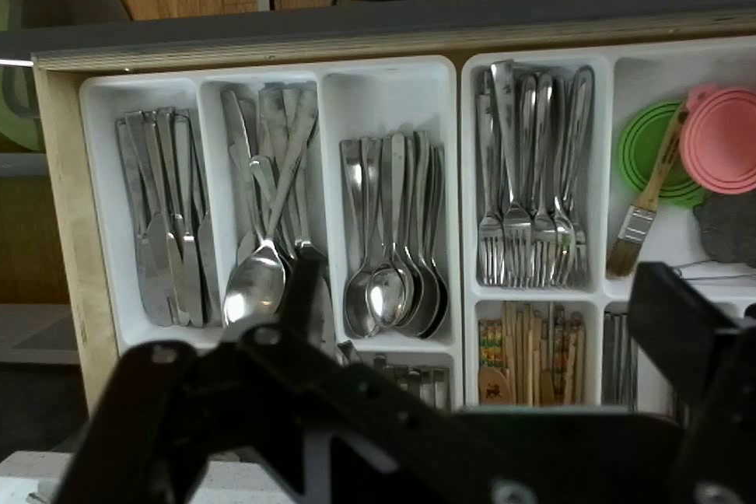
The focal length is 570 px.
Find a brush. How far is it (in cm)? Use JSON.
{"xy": [641, 213], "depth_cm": 52.4}
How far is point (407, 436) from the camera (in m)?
0.08
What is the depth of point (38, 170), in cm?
144.6
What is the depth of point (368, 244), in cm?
57.7
